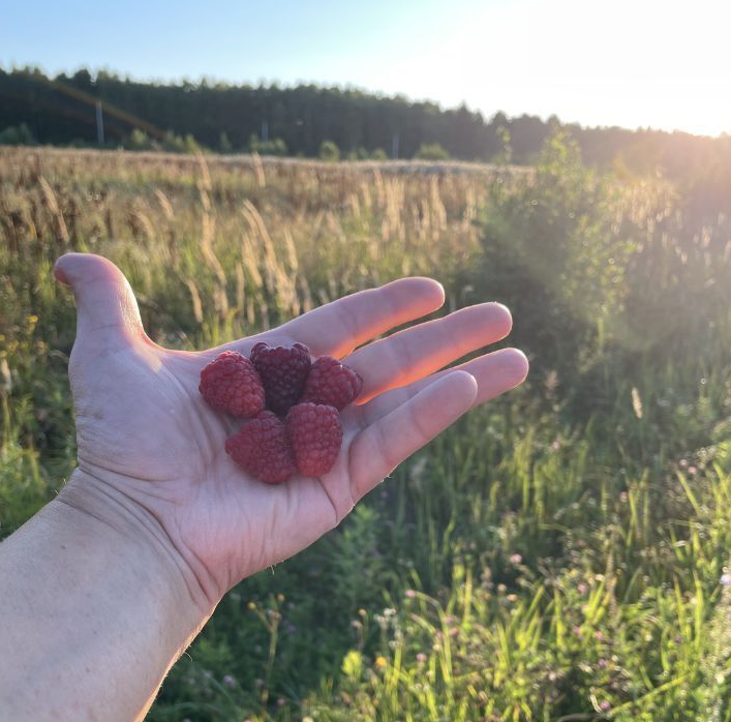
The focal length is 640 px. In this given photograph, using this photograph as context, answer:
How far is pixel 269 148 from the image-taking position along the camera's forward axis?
1641 inches

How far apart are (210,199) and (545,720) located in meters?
8.08

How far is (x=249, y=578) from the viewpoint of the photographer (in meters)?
2.70

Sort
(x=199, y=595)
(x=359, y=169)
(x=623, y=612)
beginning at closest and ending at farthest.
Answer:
(x=199, y=595) → (x=623, y=612) → (x=359, y=169)

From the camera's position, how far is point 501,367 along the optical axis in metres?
2.14

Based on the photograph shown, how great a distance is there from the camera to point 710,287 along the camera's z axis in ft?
17.3

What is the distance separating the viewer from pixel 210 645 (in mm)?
2306

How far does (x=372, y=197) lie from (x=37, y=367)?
17.9ft

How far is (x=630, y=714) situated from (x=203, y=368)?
168 centimetres

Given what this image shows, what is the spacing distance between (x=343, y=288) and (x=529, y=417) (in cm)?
197

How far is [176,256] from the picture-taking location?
17.3 ft

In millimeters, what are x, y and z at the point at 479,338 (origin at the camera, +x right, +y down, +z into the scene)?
(440, -86, 2465)

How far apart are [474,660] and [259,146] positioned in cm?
4143

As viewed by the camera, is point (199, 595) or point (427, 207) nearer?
point (199, 595)

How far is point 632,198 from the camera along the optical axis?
7.57 metres

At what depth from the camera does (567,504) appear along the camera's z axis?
3.04 metres

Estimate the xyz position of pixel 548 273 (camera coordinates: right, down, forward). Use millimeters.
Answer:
(1299, -620, 4520)

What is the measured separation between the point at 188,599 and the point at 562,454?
238cm

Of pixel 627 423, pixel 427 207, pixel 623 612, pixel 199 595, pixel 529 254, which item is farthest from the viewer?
pixel 427 207

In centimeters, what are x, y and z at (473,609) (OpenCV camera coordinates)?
(42, 97, 249)

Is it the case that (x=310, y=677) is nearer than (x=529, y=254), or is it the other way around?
(x=310, y=677)

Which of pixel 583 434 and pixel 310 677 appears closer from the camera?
pixel 310 677

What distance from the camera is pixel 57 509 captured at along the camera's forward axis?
5.24 ft
